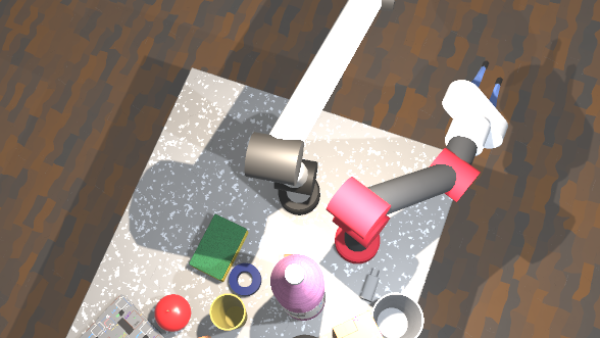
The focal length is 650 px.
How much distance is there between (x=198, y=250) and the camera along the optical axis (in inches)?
50.66

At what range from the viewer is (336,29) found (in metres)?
0.971

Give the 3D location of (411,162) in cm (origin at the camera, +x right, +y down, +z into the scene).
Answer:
(22.7, -1.2, 135.6)

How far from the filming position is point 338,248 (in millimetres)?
1276

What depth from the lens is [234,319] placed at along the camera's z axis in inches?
50.04

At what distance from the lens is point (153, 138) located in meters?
2.164

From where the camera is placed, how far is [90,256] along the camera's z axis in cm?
204.9

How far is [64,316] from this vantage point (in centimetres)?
199.4

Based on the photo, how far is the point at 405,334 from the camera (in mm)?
1236

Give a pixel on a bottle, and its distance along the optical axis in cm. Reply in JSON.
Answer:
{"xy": [299, 286], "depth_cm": 100.7}

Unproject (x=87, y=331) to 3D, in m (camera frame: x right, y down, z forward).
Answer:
(-0.424, 0.324, 1.263)

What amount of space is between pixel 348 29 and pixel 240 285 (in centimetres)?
58.0

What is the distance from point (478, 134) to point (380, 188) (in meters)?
0.268

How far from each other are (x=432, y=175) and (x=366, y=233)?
0.639 ft
